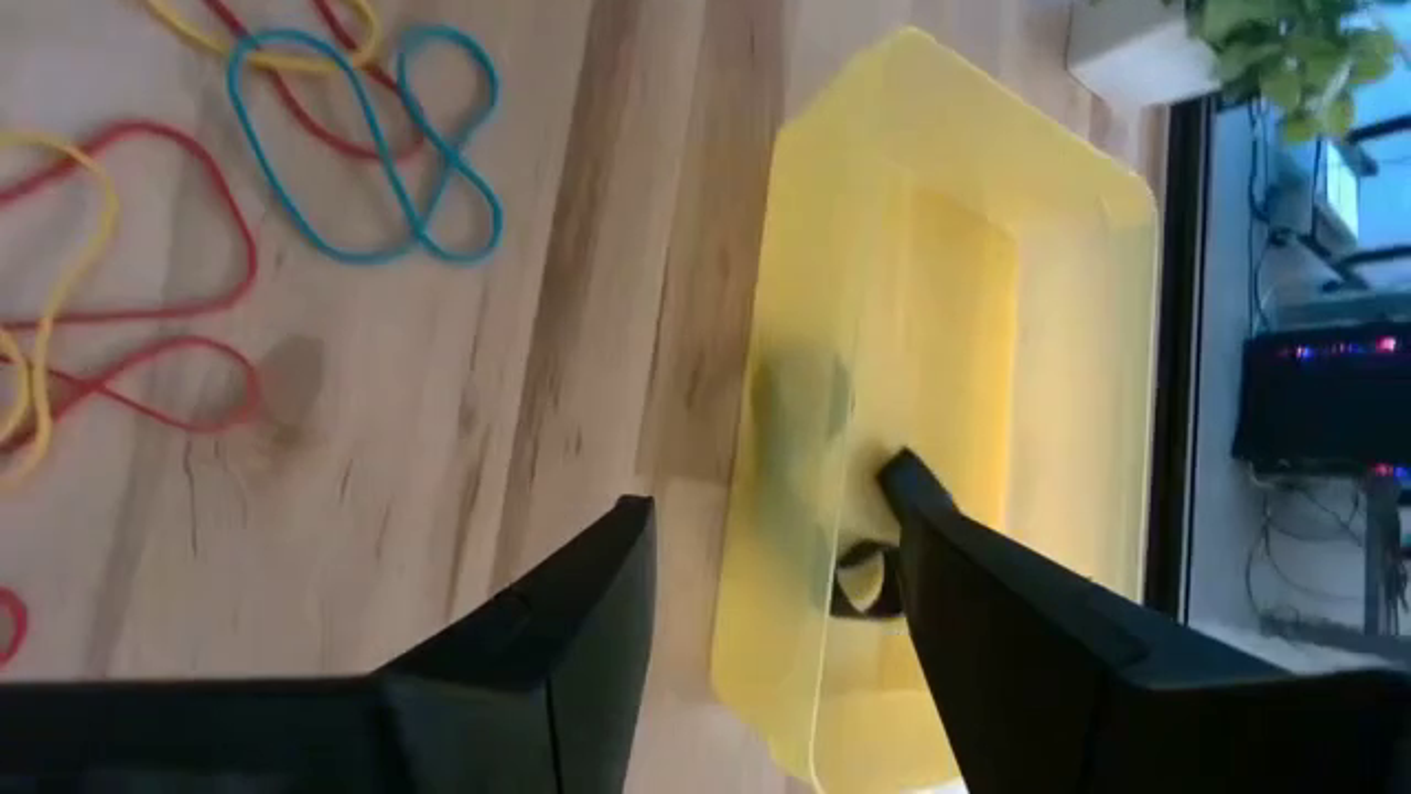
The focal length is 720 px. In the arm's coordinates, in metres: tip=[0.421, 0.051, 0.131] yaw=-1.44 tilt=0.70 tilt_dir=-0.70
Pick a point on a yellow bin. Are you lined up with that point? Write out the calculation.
Yellow bin: pixel (953, 340)
Spot straight below the gripper: (521, 490)
Offset right in the picture ≈ 0.210 m
Offset up in the picture ≈ 0.068 m
Picture right, in the arm's axes = (cos(yaw), sin(yaw)) = (cos(-1.44), sin(-1.44)) = (0.130, -0.991)
Picture up, in the arm's axes = (-sin(yaw), cos(yaw)) = (0.991, 0.130)
Move = offset right × picture right + offset up × picture up = 0.210 × (0.130, -0.991) + 0.068 × (0.991, 0.130) = (0.095, -0.199) m
Target = tip + move = (0.421, 0.051) + (0.095, -0.199) = (0.516, -0.148) m
Distance to move = √(0.095² + (-0.199)²) = 0.221 m
Lined up (within 0.02 m)? 0.221 ≥ 0.02, so no
